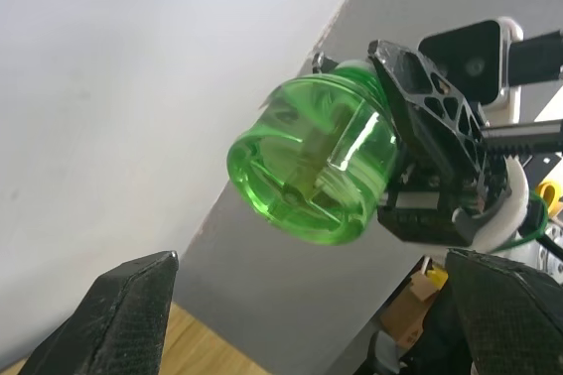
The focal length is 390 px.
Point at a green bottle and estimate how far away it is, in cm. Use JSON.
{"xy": [313, 165], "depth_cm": 11.6}
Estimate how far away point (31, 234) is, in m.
0.338
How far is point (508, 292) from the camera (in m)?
0.078
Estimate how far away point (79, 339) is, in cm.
6.2
